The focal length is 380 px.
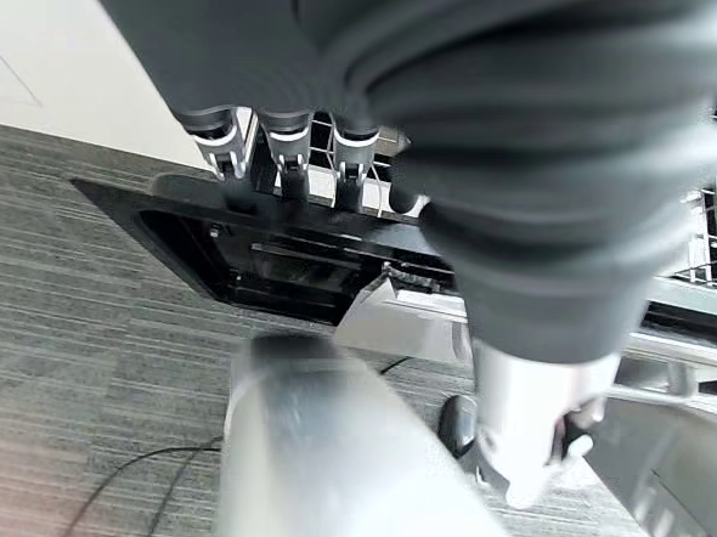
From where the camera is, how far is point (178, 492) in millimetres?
648

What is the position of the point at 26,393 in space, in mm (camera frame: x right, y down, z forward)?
(-597, 224, 657)

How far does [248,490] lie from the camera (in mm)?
144

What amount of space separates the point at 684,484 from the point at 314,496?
1.067 feet

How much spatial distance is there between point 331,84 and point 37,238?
2.932 feet

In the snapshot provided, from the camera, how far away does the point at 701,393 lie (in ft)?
0.782

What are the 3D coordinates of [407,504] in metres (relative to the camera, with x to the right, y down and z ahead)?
(0.017, 0.082, 0.127)

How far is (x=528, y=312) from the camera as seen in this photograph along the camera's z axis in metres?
0.062

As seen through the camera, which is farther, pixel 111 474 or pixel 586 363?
pixel 111 474

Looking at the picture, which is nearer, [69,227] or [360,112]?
[360,112]

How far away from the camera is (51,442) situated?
644 millimetres

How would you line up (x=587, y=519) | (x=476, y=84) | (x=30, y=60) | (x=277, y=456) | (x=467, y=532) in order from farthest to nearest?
(x=587, y=519) > (x=30, y=60) > (x=277, y=456) > (x=467, y=532) > (x=476, y=84)

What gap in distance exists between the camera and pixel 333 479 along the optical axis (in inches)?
5.29

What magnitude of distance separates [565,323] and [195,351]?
746 mm

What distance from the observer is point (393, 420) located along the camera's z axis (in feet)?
0.580

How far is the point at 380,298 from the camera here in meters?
0.179

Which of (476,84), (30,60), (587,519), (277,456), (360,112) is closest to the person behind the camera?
(476,84)

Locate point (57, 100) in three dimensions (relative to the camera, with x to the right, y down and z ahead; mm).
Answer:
(-572, -320, 720)

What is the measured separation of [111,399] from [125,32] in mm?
776

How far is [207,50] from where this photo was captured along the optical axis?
0.238 ft

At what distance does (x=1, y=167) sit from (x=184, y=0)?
0.977 m

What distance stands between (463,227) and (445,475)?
0.420 feet

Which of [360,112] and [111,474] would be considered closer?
[360,112]
